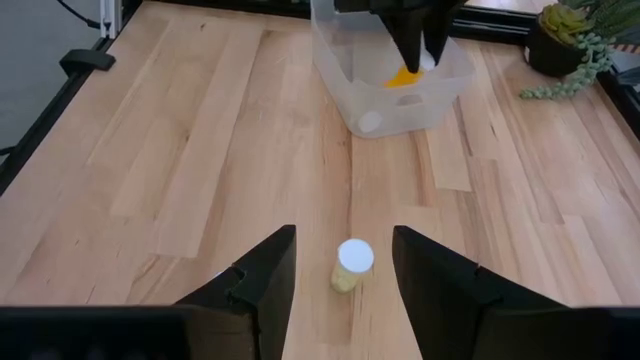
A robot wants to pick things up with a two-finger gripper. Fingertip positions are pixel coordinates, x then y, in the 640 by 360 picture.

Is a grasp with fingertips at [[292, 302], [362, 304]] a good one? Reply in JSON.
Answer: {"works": false, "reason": "slips"}

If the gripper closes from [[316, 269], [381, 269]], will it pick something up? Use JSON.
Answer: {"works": true}

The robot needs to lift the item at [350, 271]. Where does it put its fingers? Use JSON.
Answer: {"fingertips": [[322, 254], [376, 284]]}

